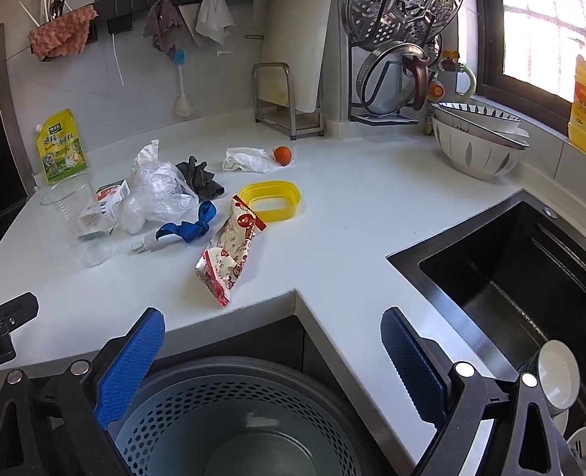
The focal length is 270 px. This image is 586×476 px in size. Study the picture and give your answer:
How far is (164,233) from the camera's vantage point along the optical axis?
256 mm

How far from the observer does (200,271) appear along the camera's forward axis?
0.220 m

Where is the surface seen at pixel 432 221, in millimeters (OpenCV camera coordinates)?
(174, -21, 301)

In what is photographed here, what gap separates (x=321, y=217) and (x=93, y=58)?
0.663 meters

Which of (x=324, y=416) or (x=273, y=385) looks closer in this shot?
(x=324, y=416)

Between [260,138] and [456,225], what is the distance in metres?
0.434

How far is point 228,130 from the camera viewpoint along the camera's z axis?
642 mm

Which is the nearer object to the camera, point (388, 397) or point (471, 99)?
point (388, 397)

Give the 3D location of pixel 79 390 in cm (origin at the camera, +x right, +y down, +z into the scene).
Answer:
(-6.0, 4.4, 4.9)

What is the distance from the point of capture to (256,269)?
0.243 metres

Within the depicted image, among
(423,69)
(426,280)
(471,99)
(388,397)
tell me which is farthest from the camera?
(471,99)

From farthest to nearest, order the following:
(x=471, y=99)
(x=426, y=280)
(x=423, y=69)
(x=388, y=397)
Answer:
(x=471, y=99) > (x=423, y=69) > (x=426, y=280) > (x=388, y=397)

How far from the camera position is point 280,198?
13.60 inches

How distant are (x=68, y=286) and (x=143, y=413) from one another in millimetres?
162

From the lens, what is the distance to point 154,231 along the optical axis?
0.293 m

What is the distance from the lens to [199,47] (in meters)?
0.508

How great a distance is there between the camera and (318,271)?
24.0cm

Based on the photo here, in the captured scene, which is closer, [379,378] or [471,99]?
[379,378]

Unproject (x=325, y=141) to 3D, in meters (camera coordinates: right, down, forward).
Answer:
(0.071, -0.203, 0.538)

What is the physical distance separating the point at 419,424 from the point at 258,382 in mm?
167

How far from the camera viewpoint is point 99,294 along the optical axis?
0.695 ft

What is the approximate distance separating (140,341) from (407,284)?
0.213 metres

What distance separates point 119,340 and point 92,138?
0.692 m
